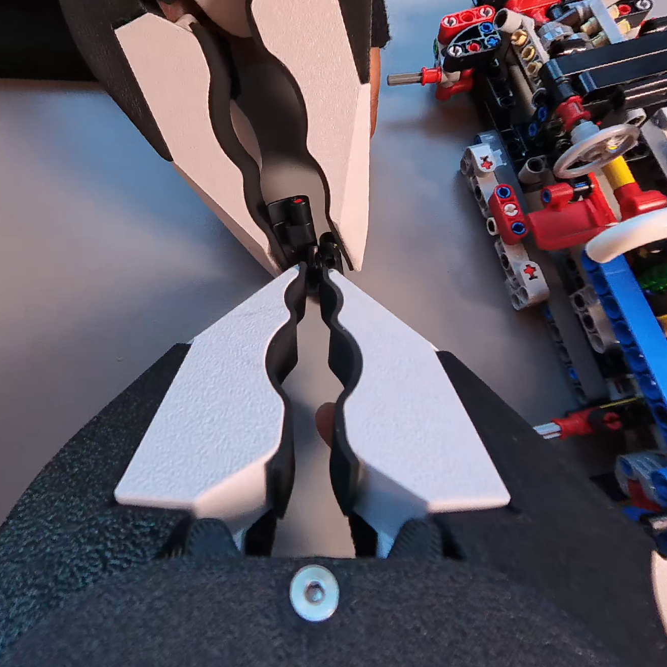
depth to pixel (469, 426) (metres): 0.078
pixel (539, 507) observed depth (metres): 0.066
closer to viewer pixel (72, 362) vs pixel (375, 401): pixel (375, 401)
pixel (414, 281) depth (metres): 0.174
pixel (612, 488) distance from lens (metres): 0.149
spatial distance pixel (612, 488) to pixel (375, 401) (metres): 0.116
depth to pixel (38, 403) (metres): 0.168
